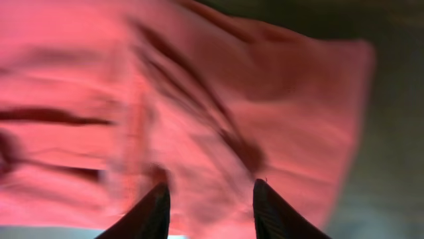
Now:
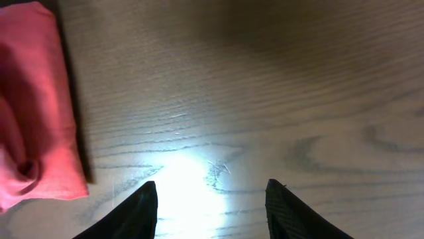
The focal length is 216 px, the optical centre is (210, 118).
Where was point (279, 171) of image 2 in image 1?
out of view
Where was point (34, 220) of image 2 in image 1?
out of view
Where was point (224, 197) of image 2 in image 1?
out of view
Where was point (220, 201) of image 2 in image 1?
out of view
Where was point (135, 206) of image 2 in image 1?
on the gripper
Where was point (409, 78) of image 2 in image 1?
out of view
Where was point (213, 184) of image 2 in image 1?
out of view
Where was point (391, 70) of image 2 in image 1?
out of view
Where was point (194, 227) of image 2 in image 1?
out of view
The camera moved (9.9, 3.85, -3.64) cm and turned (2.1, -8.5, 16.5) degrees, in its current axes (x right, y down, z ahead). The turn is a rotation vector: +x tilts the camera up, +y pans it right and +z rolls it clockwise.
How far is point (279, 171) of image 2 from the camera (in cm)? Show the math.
In image 1: out of view, so can't triangulate
Depth ≈ 22.3 cm
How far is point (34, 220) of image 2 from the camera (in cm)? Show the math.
In image 1: out of view, so can't triangulate
Depth ≈ 23.0 cm
